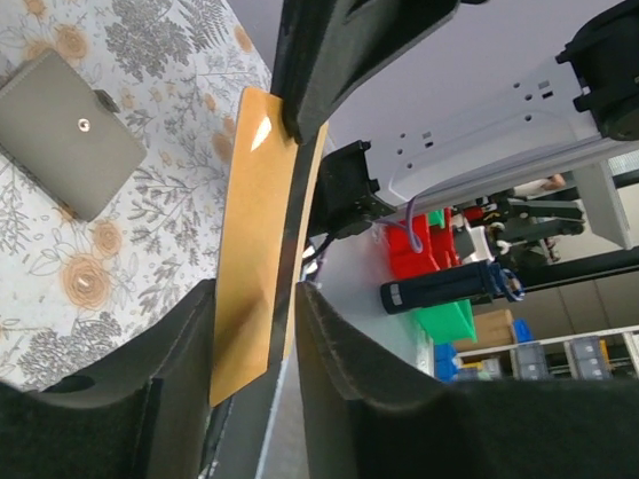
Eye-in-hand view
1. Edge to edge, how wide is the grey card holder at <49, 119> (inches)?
4.0 in
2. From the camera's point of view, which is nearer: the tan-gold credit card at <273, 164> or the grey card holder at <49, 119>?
the tan-gold credit card
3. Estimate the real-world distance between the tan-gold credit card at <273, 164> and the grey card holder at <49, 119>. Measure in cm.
24.6 cm
